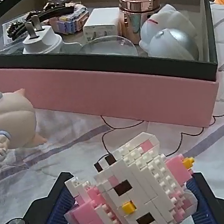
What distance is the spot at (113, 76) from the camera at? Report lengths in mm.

Estimated at 160 millimetres.

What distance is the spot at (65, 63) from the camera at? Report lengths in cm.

That's 16.6 centimetres.

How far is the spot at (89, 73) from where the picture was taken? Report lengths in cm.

Depth: 16.4 centimetres.

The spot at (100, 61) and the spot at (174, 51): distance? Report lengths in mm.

approx 62 millimetres

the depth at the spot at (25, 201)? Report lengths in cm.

Around 15.4 centimetres.

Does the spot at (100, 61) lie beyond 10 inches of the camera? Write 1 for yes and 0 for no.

0

